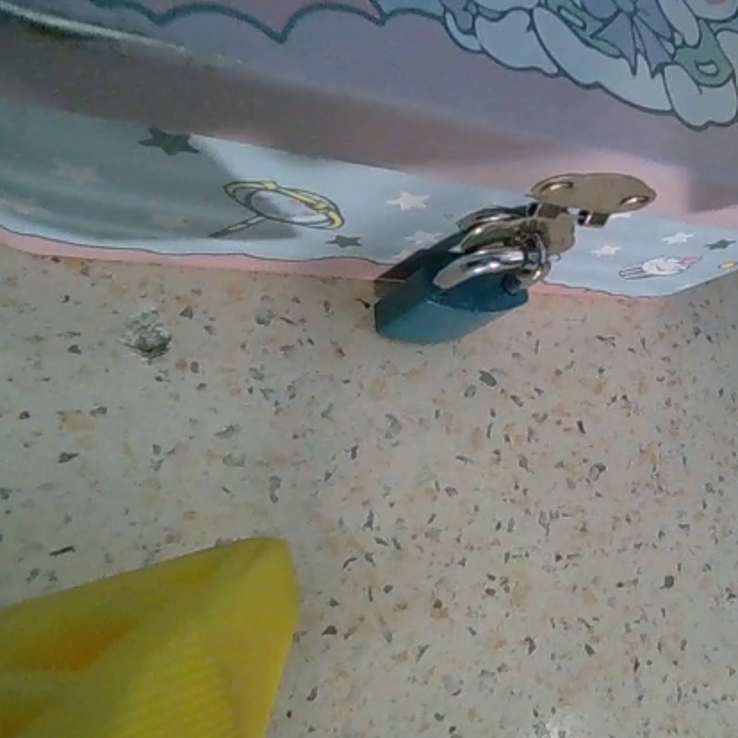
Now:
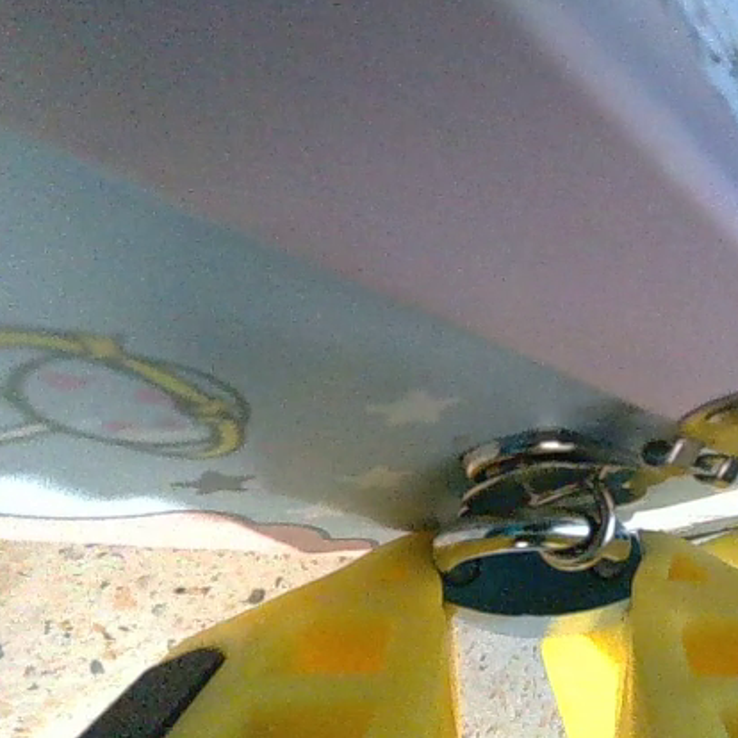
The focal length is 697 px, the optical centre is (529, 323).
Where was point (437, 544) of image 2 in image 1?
moved
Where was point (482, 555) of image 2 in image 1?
moved
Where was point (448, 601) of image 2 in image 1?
on the gripper
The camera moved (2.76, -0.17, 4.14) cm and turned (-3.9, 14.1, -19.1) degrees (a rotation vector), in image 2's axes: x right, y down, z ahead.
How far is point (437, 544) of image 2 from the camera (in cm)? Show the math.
Match in image 1: it moved, so can't triangulate
Estimated depth ≈ 7.9 cm
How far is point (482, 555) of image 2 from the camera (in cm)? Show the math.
Match in image 1: it moved, so can't triangulate
Estimated depth ≈ 7.7 cm
